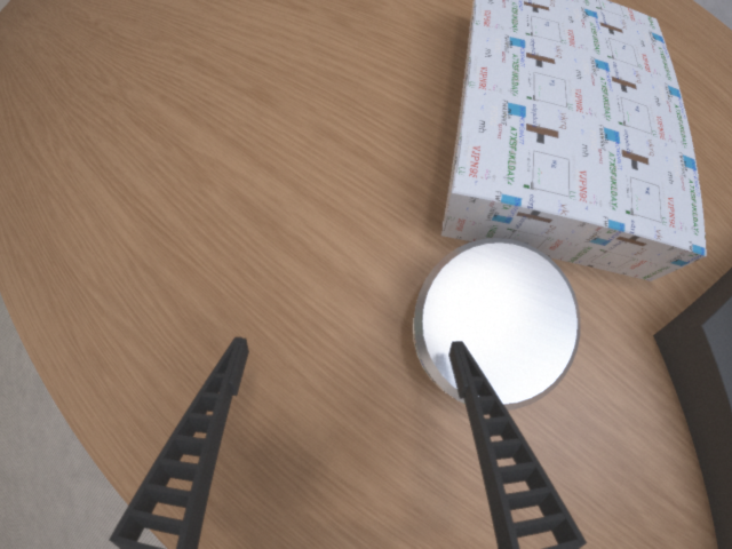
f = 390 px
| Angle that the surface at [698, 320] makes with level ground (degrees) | 89 |
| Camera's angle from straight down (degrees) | 15 |
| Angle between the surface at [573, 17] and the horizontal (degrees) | 0 |
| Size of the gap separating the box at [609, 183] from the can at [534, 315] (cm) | 0.6 |
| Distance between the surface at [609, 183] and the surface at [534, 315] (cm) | 7.5 |
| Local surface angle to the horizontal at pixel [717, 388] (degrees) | 89 |
